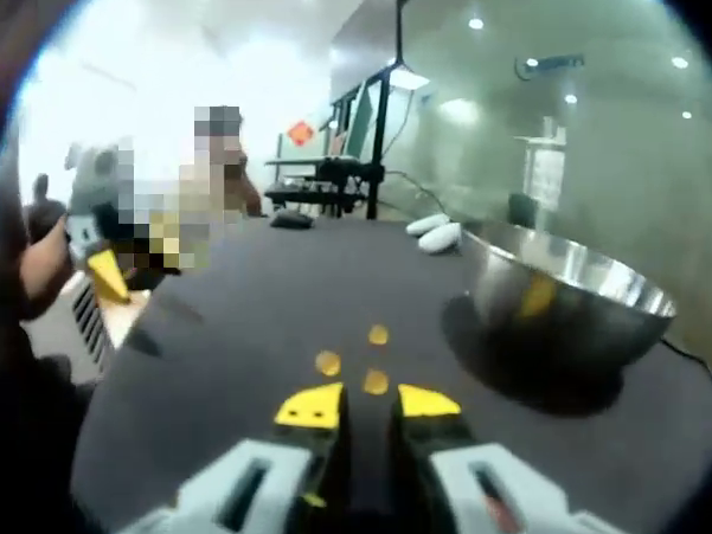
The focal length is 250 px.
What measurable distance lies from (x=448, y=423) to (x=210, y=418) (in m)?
0.121

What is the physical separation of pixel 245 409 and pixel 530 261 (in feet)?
0.931

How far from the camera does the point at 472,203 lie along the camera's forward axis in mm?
758

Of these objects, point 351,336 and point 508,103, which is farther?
point 508,103

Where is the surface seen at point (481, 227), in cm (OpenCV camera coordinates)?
(12.2, -3.9, 22.0)

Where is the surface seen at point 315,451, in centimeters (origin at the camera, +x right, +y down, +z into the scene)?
(-1.2, 5.2, 5.5)

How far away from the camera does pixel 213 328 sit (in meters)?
0.179

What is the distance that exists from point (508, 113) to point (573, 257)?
1.910 ft

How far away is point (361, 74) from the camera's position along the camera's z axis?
2.024ft

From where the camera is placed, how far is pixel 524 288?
0.345ft

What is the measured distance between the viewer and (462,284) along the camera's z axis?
1.005ft

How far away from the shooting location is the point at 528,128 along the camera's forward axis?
46.8 cm

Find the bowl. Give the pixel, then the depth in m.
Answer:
(568,311), 0.085 m

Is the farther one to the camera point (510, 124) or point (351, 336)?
point (510, 124)

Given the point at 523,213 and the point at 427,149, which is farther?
the point at 427,149

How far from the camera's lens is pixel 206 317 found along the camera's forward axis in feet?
0.625

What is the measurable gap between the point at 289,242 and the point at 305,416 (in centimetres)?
38.0

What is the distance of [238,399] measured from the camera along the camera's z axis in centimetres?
11.9
